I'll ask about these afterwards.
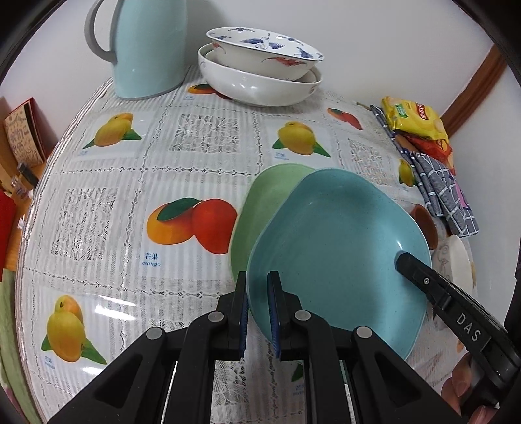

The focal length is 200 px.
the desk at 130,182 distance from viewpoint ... 0.17 m
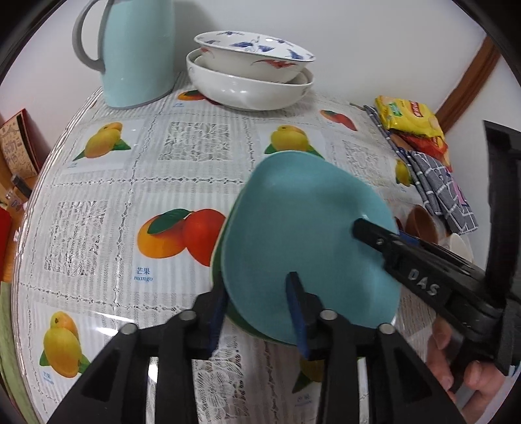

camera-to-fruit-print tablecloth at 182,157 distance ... 0.20 m
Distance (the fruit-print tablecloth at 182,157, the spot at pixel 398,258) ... 0.21 m
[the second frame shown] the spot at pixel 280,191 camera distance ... 0.15 m
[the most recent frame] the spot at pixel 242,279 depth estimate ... 0.12 m
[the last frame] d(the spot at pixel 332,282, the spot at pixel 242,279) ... 0.07 m
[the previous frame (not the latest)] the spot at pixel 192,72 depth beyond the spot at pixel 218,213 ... 0.10 m
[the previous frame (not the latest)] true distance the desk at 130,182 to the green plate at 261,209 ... 0.13 m
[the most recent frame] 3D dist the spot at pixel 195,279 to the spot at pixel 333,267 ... 0.11 m
